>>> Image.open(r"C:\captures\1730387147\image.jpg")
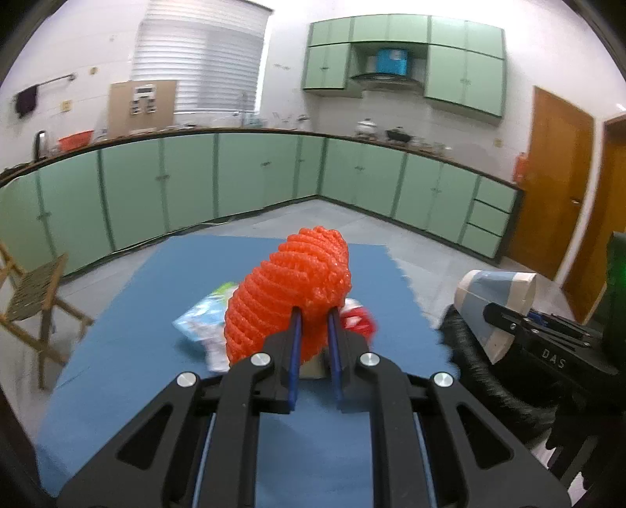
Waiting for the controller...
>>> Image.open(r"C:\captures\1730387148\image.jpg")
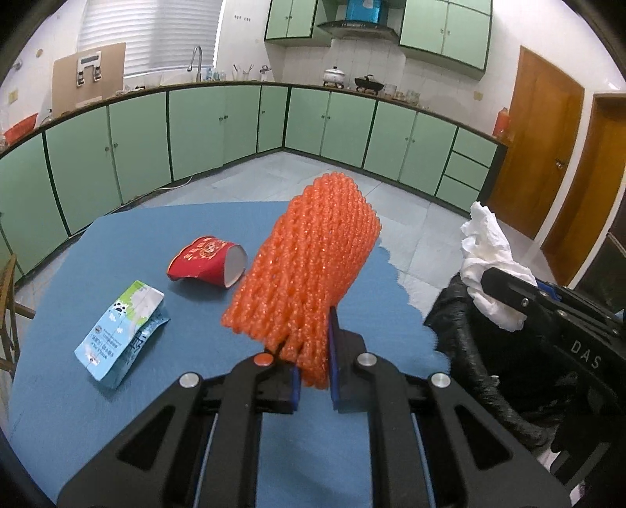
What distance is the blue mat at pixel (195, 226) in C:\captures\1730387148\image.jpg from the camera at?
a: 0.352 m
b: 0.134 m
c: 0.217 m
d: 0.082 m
a
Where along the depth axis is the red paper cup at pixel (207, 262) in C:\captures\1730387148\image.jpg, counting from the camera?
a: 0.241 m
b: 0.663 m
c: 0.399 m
a
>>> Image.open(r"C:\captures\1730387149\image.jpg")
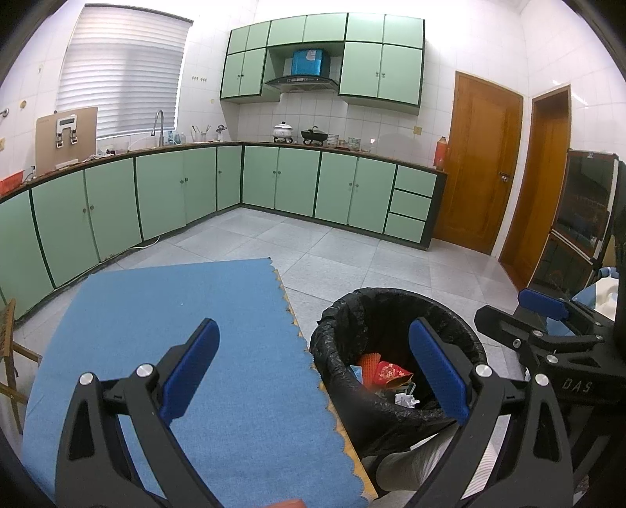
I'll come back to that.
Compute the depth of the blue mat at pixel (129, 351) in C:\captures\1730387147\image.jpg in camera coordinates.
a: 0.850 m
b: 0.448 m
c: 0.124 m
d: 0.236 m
d
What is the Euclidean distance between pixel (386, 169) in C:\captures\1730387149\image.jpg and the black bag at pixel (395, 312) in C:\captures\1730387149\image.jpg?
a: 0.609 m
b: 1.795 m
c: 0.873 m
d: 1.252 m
b
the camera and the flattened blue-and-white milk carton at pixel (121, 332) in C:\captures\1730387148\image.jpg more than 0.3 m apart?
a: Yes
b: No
b
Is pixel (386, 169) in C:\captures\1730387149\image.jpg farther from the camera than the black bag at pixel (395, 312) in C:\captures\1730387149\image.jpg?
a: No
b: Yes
b
